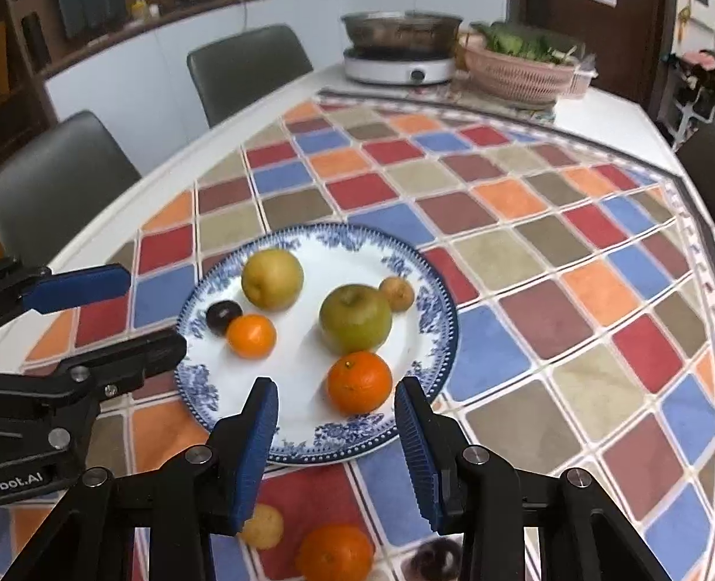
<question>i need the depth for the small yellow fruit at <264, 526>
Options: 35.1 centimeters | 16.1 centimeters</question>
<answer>16.1 centimeters</answer>
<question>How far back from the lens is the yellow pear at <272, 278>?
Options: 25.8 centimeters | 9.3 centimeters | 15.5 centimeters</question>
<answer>25.8 centimeters</answer>
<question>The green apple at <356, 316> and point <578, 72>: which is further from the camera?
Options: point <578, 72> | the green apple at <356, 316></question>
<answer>point <578, 72></answer>
